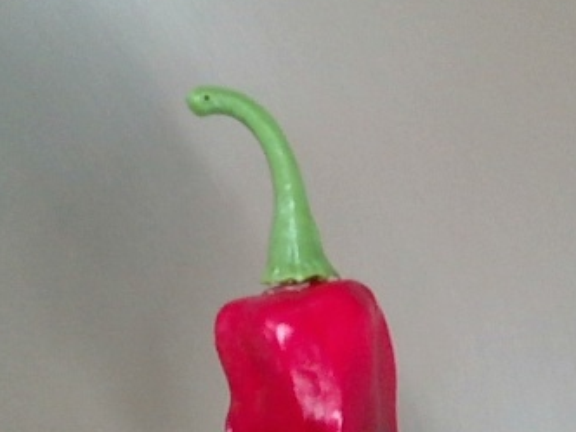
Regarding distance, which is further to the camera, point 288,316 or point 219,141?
point 219,141

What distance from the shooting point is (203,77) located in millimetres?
354

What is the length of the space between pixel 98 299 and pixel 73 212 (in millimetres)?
46

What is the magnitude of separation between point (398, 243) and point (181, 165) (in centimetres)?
11.7

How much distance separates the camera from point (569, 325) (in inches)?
13.09

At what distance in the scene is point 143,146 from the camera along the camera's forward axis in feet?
1.158

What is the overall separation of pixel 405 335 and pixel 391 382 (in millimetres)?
193

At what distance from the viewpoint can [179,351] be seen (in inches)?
13.54

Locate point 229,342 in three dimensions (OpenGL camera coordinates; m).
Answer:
(-0.012, -0.027, -0.141)

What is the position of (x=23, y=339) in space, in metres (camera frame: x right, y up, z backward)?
(-0.133, -0.063, -0.349)

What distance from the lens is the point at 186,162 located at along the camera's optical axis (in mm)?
351

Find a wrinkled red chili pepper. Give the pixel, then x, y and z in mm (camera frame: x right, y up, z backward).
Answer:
[306,408], at (4, -38, -131)

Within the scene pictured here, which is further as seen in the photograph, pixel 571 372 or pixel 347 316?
pixel 571 372

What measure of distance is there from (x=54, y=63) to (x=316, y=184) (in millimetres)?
147

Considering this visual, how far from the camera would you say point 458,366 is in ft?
1.097

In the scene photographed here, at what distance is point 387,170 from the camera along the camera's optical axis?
0.344m

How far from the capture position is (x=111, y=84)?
1.170ft

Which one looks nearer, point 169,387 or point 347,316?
point 347,316
